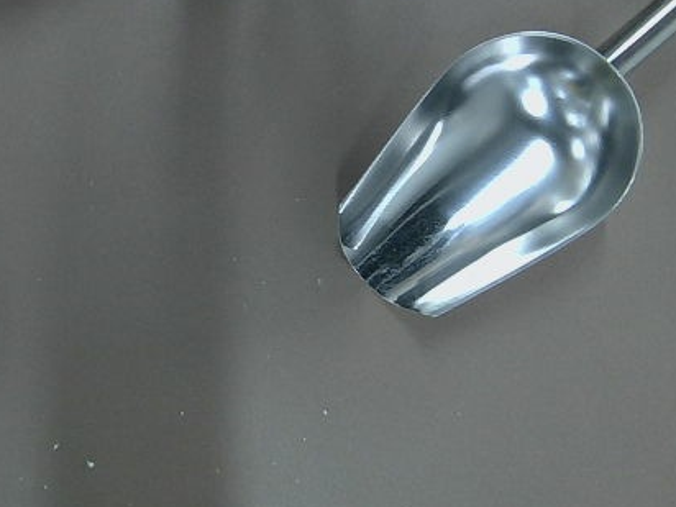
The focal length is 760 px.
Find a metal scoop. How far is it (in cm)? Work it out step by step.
Pixel: (517, 155)
Opposite edges: (526, 33), (624, 195)
Apparent span = sqrt((624 - 526)^2 + (195 - 33)^2) = 189 px
Physical span ≈ 8.5 cm
Distance = focal length * physical span / apparent span = 760 * 8.5 / 189 = 34.2 cm
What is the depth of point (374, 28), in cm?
39.1
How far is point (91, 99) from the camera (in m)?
0.392
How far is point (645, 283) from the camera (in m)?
0.374
